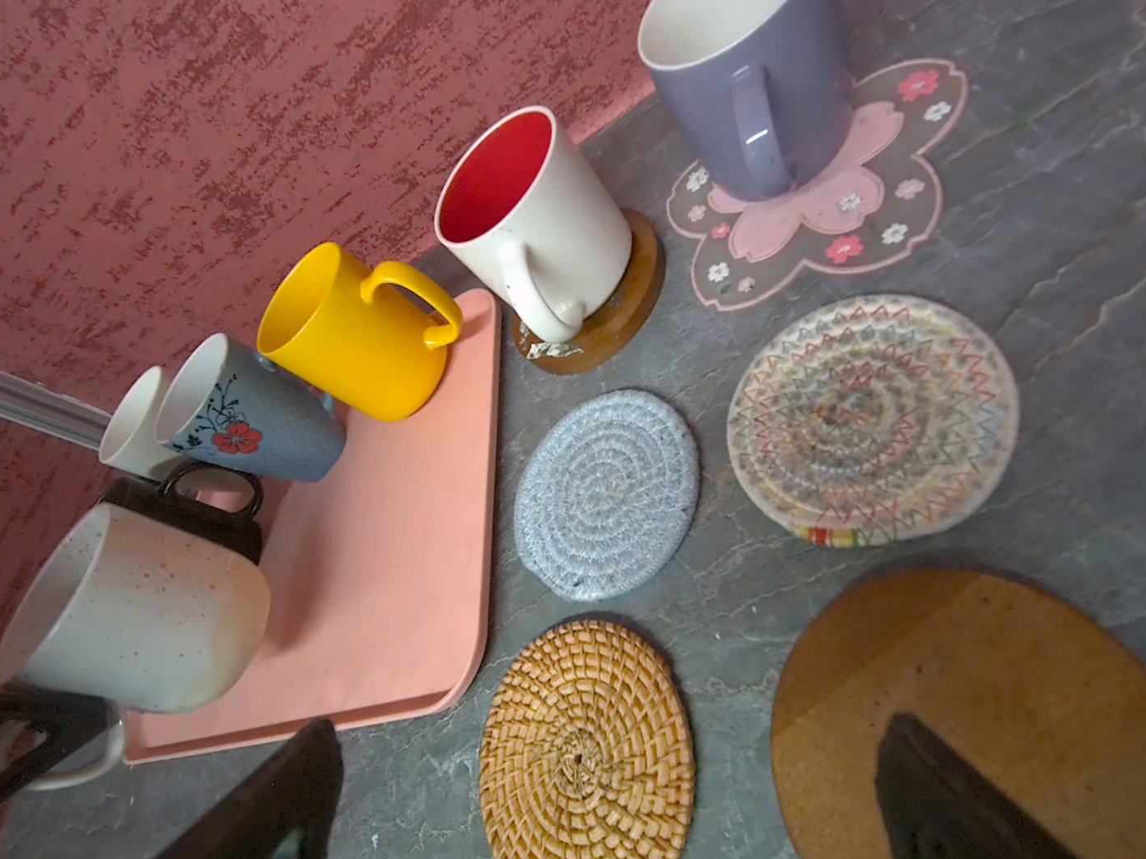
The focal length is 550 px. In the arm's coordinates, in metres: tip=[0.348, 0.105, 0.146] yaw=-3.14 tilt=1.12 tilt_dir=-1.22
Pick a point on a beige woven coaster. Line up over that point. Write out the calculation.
Beige woven coaster: at (586, 747)
Where the gripper would land: (811, 770)
Error right in the image ≈ -0.092 m
Error up in the image ≈ 0.010 m
Image right, in the arm's axes = (cos(yaw), sin(yaw)) = (cos(-3.14), sin(-3.14)) = (-1.000, -0.002)
Image up, in the arm's axes = (-sin(yaw), cos(yaw)) = (0.002, -1.000)
Move = error right × image right + error up × image up = -0.092 × (-1.000, -0.002) + 0.010 × (0.002, -1.000) = (0.092, -0.010) m
Goal = tip + move = (0.348, 0.105) + (0.092, -0.010) = (0.440, 0.095) m
Length of the move = √(0.092² + (-0.010)²) = 0.093 m
Lined up before the move (within 0.02 m)? 0.093 ≥ 0.02, so no
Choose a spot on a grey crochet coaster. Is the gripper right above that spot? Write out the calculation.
Grey crochet coaster: at (608, 490)
Where the gripper would land: (811, 770)
Error right in the image ≈ -0.078 m
Error up in the image ≈ 0.116 m
Image right, in the arm's axes = (cos(yaw), sin(yaw)) = (cos(-3.14), sin(-3.14)) = (-1.000, -0.002)
Image up, in the arm's axes = (-sin(yaw), cos(yaw)) = (0.002, -1.000)
Move = error right × image right + error up × image up = -0.078 × (-1.000, -0.002) + 0.116 × (0.002, -1.000) = (0.078, -0.116) m
Goal = tip + move = (0.348, 0.105) + (0.078, -0.116) = (0.426, -0.011) m
Length of the move = √(0.078² + (-0.116)²) = 0.140 m
Lined up (within 0.02 m)? 0.140 ≥ 0.02, so no
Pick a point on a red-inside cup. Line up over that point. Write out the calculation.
Red-inside cup: at (499, 170)
Where the gripper would land: (811, 770)
Error right in the image ≈ -0.100 m
Error up in the image ≈ 0.283 m
Image right, in the arm's axes = (cos(yaw), sin(yaw)) = (cos(-3.14), sin(-3.14)) = (-1.000, -0.002)
Image up, in the arm's axes = (-sin(yaw), cos(yaw)) = (0.002, -1.000)
Move = error right × image right + error up × image up = -0.100 × (-1.000, -0.002) + 0.283 × (0.002, -1.000) = (0.101, -0.283) m
Goal = tip + move = (0.348, 0.105) + (0.101, -0.283) = (0.449, -0.178) m
Length of the move = √(0.101² + (-0.283)²) = 0.300 m
Lined up before the move (within 0.02 m)? 0.300 ≥ 0.02, so no
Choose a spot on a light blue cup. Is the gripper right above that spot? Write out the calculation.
Light blue cup: at (242, 416)
Where the gripper would land: (811, 770)
Error right in the image ≈ -0.316 m
Error up in the image ≈ 0.201 m
Image right, in the arm's axes = (cos(yaw), sin(yaw)) = (cos(-3.14), sin(-3.14)) = (-1.000, -0.002)
Image up, in the arm's axes = (-sin(yaw), cos(yaw)) = (0.002, -1.000)
Move = error right × image right + error up × image up = -0.316 × (-1.000, -0.002) + 0.201 × (0.002, -1.000) = (0.316, -0.200) m
Goal = tip + move = (0.348, 0.105) + (0.316, -0.200) = (0.664, -0.095) m
Length of the move = √(0.316² + (-0.200)²) = 0.374 m
Lined up (within 0.02 m)? 0.374 ≥ 0.02, so no
